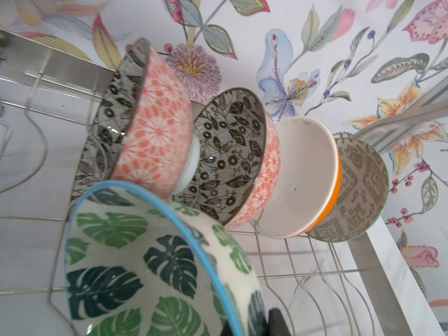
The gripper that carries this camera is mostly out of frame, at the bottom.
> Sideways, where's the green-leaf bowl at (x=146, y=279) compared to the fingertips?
left: 6.5 centimeters
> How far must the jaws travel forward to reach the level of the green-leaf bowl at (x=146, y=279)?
around 3.8 centimeters
